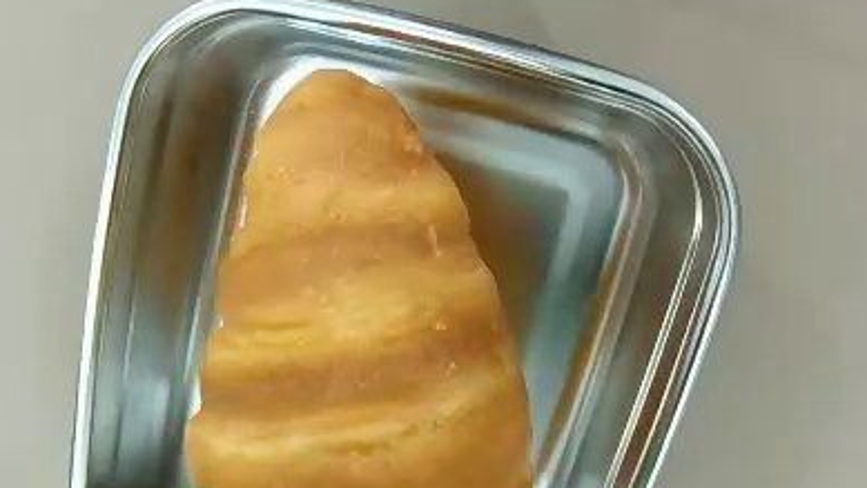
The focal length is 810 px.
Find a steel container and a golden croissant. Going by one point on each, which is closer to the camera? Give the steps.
Steel container: pixel (651, 206), depth ≈ 19.8 cm
Golden croissant: pixel (364, 395), depth ≈ 11.8 cm
Depths: 11.8 < 19.8
Answer: golden croissant
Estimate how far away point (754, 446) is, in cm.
21.3
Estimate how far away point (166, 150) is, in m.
0.179
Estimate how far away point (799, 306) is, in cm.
20.0
